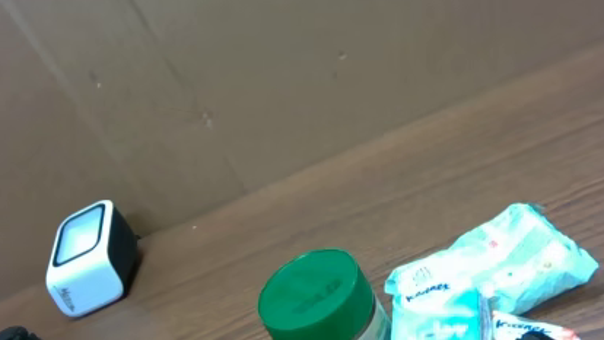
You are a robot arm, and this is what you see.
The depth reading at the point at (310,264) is 29.4 centimetres.
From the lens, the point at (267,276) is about 46.3 centimetres away.
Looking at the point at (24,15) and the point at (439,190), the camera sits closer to the point at (439,190).
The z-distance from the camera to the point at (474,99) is 58.7 centimetres.
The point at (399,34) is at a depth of 57.1 centimetres.
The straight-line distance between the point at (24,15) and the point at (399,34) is 45.6 centimetres.
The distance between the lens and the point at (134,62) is 59.1 centimetres.
